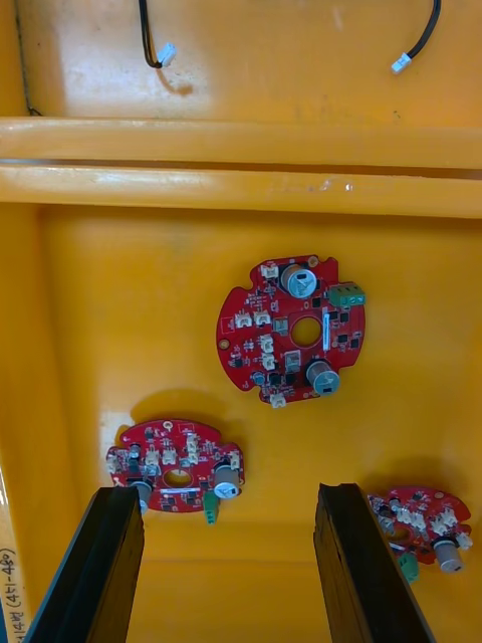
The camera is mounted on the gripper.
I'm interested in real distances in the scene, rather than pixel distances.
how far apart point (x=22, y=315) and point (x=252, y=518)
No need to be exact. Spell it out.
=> twenty-two centimetres
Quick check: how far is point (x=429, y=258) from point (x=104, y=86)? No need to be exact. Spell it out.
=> twenty centimetres
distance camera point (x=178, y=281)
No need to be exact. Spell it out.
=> twenty-four centimetres
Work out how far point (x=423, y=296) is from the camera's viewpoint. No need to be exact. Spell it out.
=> twenty-four centimetres
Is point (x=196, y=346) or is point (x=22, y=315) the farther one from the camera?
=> point (x=196, y=346)
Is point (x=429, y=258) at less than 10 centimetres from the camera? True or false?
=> false
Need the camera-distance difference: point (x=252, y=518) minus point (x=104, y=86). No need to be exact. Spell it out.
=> nine centimetres
